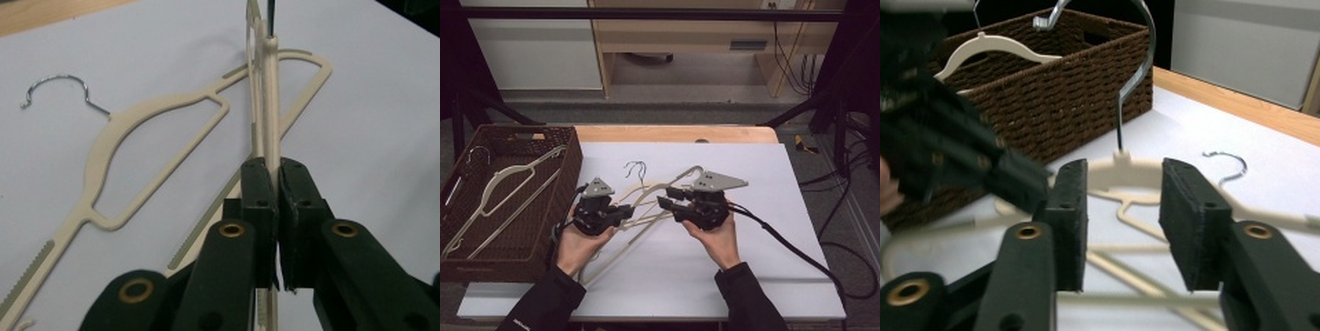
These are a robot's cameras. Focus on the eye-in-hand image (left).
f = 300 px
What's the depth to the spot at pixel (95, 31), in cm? Roughly 32.7 cm
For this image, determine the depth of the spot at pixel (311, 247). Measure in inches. Roughly 3.1 in
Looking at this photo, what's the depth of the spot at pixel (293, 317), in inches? Roughly 7.2 in
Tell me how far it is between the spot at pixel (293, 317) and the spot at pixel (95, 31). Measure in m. Roughly 0.331 m
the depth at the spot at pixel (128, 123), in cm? Roughly 25.9 cm
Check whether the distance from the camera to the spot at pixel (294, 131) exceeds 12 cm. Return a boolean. True
